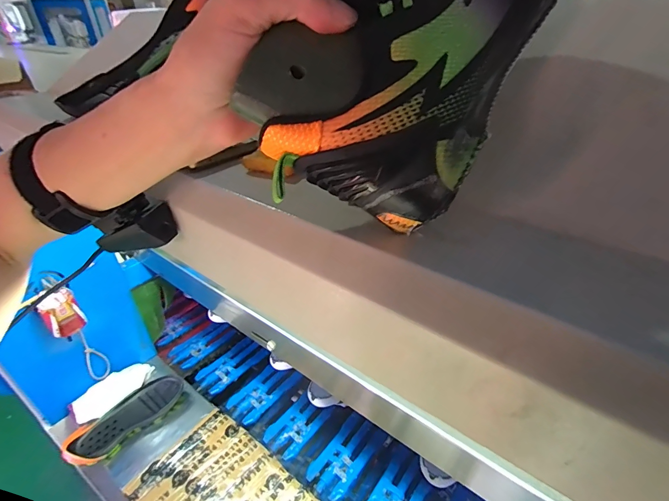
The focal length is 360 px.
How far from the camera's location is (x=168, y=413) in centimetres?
88.9

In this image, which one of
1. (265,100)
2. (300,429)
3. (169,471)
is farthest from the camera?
(300,429)

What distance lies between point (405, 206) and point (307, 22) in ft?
0.343

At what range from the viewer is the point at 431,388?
0.627ft

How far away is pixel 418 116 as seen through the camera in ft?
0.581

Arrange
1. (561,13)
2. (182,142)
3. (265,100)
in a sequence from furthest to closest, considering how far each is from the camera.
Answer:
(561,13)
(182,142)
(265,100)

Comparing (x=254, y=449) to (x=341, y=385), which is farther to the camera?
(x=341, y=385)

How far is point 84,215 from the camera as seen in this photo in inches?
10.54

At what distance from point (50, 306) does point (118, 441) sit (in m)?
0.343

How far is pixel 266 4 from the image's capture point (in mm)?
175

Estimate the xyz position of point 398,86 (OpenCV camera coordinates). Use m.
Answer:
(0.031, -0.080, 0.178)

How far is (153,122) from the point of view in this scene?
203 millimetres

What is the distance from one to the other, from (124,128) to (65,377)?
94.0cm

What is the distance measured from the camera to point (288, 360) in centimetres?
98.0

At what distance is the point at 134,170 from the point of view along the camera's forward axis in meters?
0.236

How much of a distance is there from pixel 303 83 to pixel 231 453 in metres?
0.847

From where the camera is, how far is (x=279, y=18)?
180 mm

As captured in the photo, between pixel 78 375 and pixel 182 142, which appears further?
pixel 78 375

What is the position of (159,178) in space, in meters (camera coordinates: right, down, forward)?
(-0.123, -0.051, 0.255)

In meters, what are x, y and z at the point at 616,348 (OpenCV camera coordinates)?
(0.114, 0.040, 0.147)

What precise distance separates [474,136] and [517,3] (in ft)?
0.294

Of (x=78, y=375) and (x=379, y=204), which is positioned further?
(x=78, y=375)

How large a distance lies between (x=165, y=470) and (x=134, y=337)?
1.188ft
